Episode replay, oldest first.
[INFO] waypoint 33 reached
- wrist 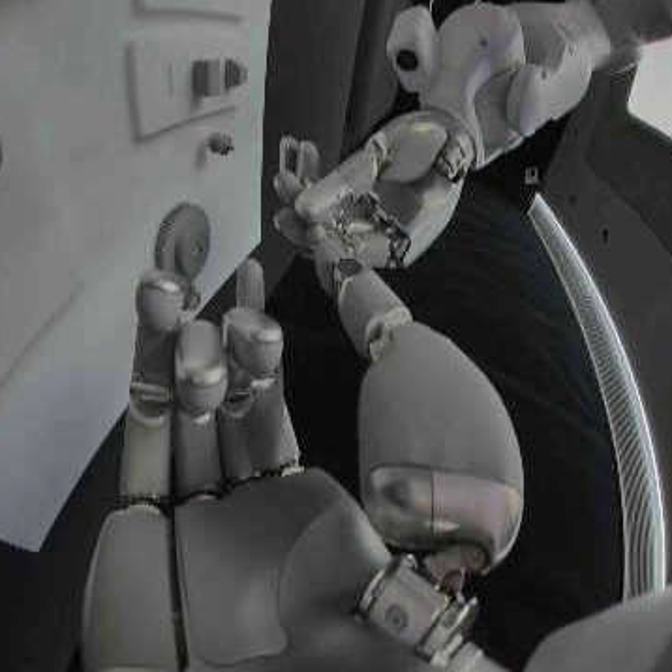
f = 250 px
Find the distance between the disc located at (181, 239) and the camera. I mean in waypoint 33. 6.8 in
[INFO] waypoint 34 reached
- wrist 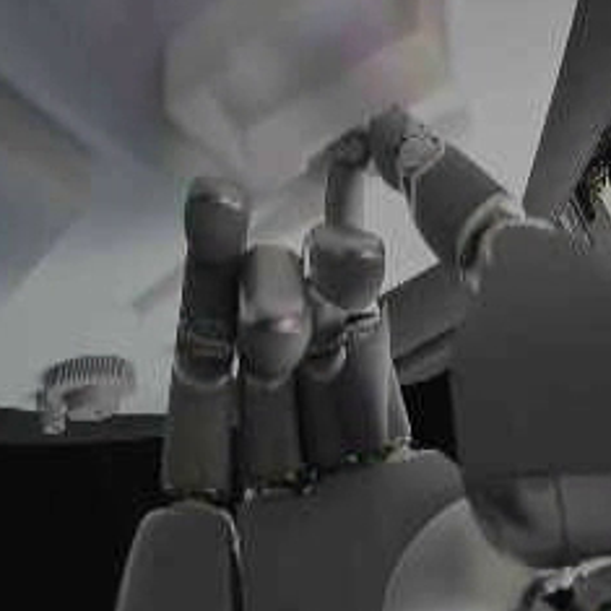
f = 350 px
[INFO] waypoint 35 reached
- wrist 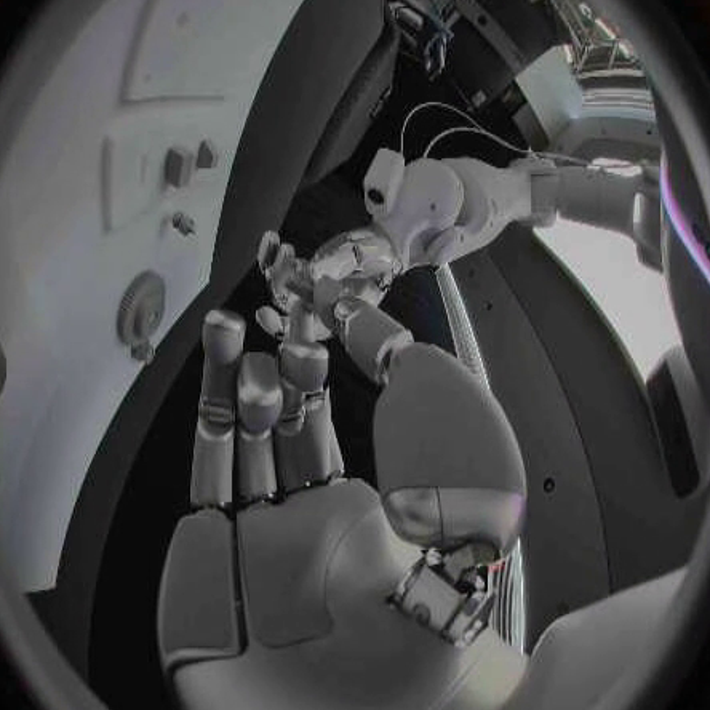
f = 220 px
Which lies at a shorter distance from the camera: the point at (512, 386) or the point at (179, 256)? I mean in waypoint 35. the point at (179, 256)
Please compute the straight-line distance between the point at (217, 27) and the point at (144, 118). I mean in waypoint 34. 1.3 in
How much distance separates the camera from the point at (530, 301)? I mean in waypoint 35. 66.8 in
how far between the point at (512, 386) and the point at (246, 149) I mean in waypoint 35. 89.5 in
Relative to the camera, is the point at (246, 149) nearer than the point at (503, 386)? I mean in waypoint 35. yes
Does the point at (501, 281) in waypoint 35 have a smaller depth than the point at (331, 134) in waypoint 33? no
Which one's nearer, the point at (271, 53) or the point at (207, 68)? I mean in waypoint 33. the point at (207, 68)
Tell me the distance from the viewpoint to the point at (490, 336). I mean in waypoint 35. 81.0 in
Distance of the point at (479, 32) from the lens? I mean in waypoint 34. 3.6 in
